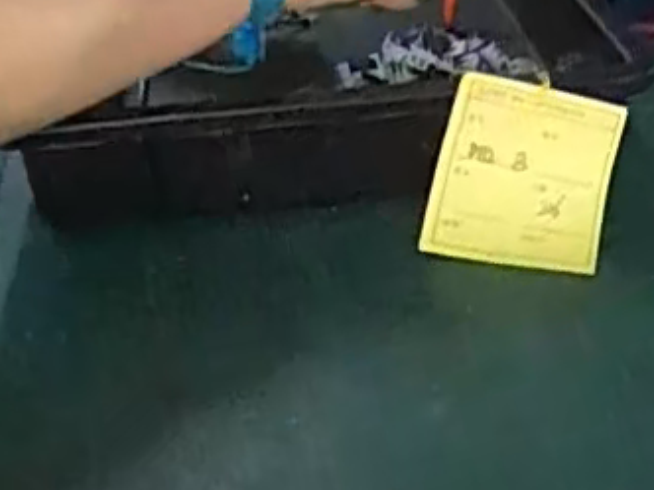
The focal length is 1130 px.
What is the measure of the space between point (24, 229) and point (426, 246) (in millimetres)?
230

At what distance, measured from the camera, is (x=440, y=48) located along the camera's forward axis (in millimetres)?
678

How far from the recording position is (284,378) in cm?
55.7

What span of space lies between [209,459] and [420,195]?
0.228 m

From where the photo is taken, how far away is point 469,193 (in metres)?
0.627

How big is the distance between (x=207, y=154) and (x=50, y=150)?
0.084 meters

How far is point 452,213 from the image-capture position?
62.1cm

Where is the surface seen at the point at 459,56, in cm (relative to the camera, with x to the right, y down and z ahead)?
(8.1, -11.5, 68.2)

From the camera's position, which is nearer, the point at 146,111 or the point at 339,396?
the point at 339,396

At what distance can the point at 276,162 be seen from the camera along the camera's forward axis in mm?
637

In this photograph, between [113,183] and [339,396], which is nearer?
[339,396]

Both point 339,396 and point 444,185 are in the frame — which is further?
point 444,185

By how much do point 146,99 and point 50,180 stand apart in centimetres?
6.9

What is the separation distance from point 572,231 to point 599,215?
2.0cm

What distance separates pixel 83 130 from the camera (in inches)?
23.87

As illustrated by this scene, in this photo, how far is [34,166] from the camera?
62.5cm

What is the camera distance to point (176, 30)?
0.625 metres

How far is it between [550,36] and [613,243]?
29.6cm

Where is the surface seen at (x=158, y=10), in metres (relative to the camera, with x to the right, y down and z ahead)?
(-0.089, -0.125, 0.610)

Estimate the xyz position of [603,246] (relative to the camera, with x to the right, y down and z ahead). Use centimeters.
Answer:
(15.4, 0.1, 61.7)

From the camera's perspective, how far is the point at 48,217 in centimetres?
65.3
